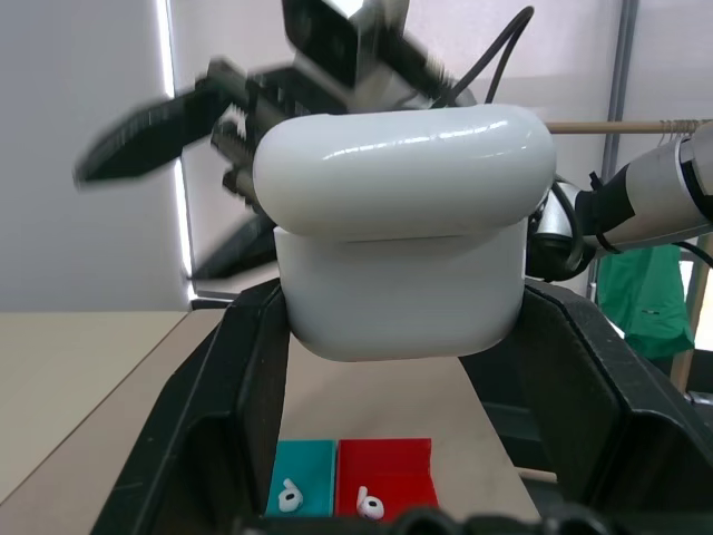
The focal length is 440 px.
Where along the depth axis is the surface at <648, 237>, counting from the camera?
30.0 cm
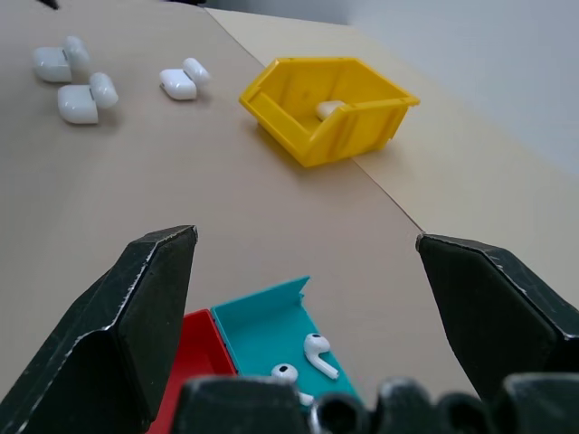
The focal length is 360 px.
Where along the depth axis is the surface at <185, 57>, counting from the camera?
50.8 cm
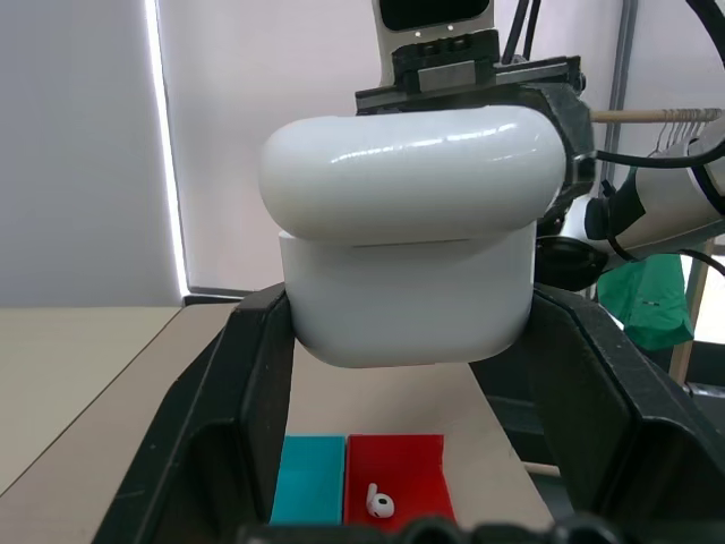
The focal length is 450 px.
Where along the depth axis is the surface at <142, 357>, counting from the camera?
53.9 cm
